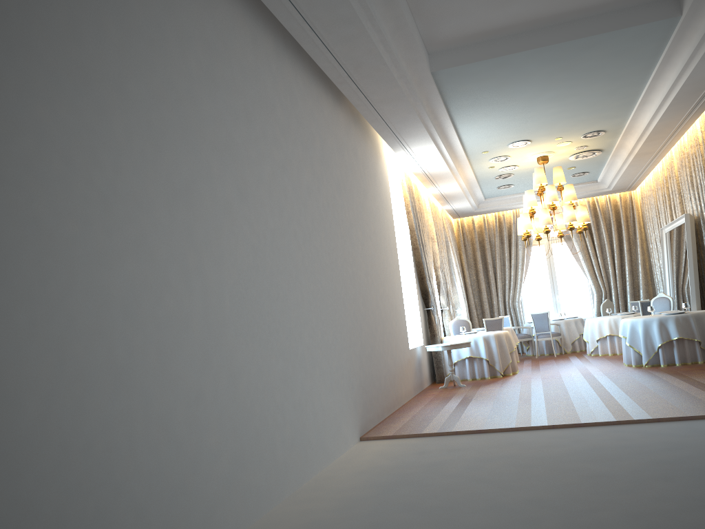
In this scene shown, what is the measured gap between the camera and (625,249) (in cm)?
1651

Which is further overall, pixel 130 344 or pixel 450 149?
pixel 450 149

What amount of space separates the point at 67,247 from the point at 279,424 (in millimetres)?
2528

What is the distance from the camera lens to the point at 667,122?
408 inches

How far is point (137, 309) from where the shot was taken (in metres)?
3.32

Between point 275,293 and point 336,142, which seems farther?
point 336,142

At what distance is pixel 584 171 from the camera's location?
14.6 m

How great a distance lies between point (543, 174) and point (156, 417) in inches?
415

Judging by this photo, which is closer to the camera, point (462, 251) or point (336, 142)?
point (336, 142)

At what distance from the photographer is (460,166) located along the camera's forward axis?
1246cm

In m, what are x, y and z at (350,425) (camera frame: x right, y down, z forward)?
(-0.02, 1.74, 6.61)

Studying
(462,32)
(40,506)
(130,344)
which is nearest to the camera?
(40,506)

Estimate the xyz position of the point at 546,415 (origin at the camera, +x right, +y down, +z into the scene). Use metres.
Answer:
(2.19, 1.71, 6.89)

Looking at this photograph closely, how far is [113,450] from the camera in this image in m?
2.98

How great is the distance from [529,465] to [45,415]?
12.3 feet

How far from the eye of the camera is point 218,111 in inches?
181

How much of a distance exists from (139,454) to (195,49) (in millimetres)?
2802

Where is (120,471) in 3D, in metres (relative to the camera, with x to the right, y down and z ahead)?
(-1.14, 1.02, 3.01)

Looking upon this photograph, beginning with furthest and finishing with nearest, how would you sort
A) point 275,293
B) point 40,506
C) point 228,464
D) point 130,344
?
1. point 275,293
2. point 228,464
3. point 130,344
4. point 40,506

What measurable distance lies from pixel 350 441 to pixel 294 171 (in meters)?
2.91

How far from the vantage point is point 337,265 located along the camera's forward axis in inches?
273

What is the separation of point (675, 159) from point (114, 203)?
491 inches

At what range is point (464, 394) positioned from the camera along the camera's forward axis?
31.5ft
